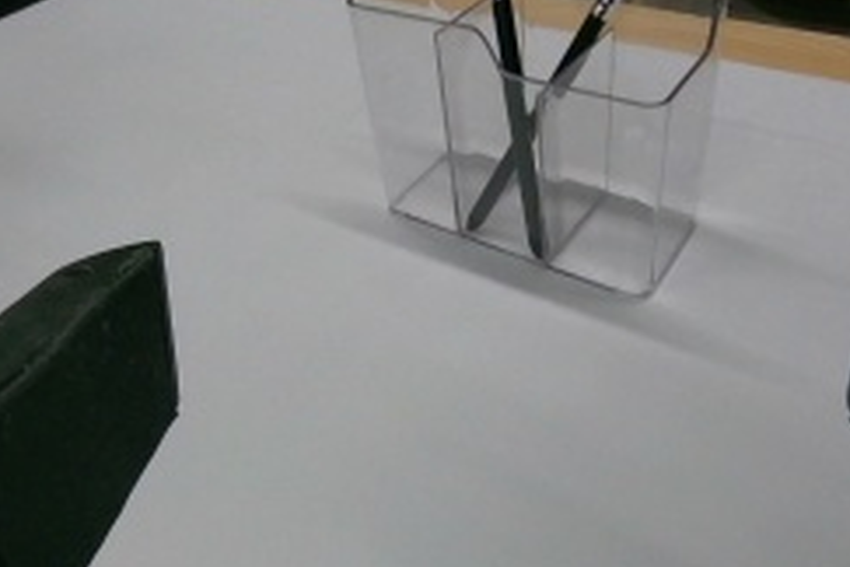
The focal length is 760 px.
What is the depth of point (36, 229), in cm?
36.8
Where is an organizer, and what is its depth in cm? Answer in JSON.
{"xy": [620, 120], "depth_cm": 24.3}
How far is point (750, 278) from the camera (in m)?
0.291
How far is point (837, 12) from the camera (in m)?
1.758
